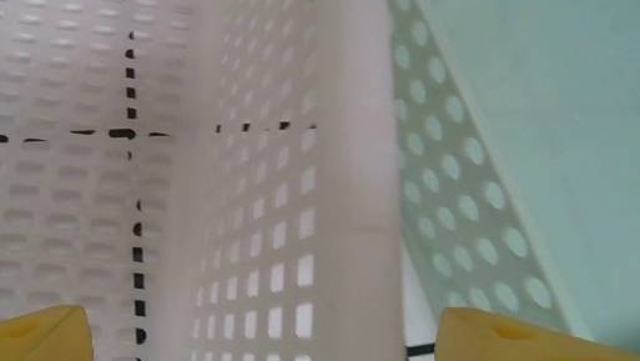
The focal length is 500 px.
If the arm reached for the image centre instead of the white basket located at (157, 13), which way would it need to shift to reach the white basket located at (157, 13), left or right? left
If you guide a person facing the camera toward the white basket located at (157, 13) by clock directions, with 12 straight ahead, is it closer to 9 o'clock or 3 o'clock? 3 o'clock
